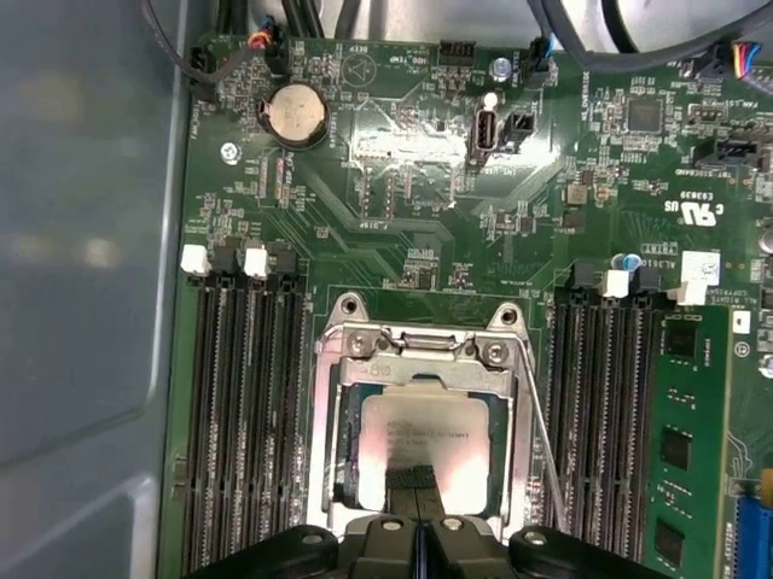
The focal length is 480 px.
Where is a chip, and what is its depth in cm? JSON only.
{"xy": [645, 111], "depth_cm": 16.8}
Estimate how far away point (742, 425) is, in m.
0.17
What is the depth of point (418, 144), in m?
0.17
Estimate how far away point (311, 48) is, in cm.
17.2
